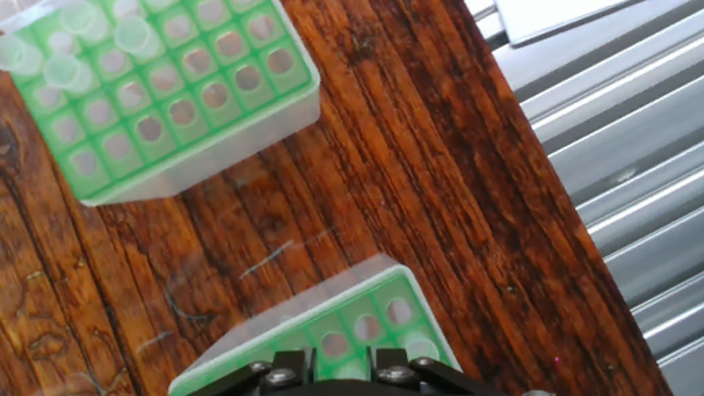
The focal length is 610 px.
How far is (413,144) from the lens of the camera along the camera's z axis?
41.4cm

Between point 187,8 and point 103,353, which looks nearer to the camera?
point 187,8

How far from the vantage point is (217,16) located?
0.909 ft

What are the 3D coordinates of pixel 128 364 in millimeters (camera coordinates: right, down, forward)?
(-149, 111, 412)

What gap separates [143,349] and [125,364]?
1.5 centimetres

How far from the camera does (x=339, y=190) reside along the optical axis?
414 mm

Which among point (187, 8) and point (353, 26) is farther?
point (353, 26)

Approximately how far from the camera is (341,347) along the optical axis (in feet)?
0.92

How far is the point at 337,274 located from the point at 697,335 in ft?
0.81

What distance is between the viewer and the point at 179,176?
332mm

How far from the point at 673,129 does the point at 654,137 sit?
0.01m

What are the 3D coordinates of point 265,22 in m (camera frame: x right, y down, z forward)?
(-0.039, -0.080, 0.278)

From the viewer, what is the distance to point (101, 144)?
277 mm

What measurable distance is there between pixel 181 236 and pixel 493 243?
0.689 feet

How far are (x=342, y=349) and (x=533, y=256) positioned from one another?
0.19 meters

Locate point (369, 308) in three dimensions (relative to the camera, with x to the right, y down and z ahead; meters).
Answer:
(0.008, 0.051, 0.281)

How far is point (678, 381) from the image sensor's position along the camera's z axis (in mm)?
417

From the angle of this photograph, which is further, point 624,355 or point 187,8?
point 624,355

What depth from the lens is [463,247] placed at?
414 mm

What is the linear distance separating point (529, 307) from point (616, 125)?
13.7 cm

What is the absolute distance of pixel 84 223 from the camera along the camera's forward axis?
0.41m
